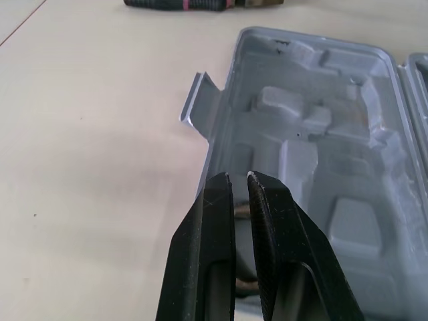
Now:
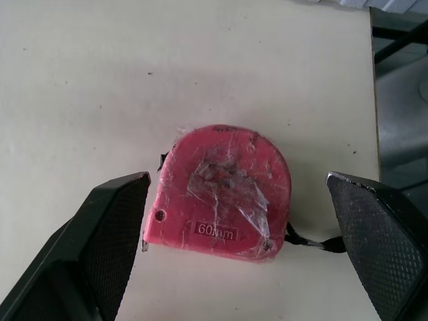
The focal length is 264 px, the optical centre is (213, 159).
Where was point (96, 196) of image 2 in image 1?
on the gripper
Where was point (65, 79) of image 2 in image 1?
out of view
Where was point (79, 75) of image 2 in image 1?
out of view
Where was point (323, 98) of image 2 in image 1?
out of view
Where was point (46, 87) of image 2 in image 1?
out of view
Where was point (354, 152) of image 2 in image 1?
out of view
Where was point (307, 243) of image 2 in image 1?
out of view
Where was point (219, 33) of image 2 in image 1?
out of view
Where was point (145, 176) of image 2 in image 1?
on the gripper
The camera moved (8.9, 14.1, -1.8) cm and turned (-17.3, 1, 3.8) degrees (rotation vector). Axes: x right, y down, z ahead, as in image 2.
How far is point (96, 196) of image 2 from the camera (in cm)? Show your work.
Same point in image 1: it moves with the camera, so can't triangulate
Estimated depth ~ 7.2 cm
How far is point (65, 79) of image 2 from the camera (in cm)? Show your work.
Same point in image 1: out of view, so can't triangulate
Estimated depth ~ 13.5 cm
